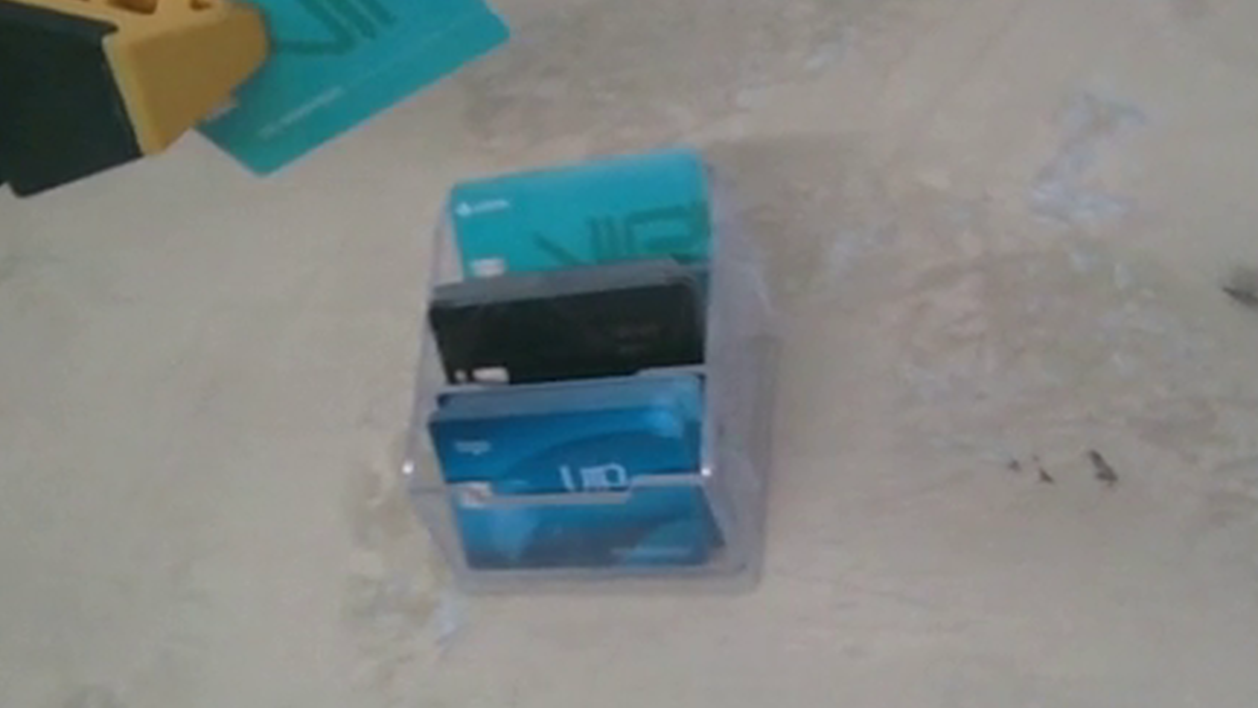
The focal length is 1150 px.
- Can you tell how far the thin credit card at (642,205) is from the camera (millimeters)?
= 362
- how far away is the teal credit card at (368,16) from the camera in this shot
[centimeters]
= 27.5
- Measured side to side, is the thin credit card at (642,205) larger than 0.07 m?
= no
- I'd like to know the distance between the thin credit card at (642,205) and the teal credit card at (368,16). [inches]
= 4.4
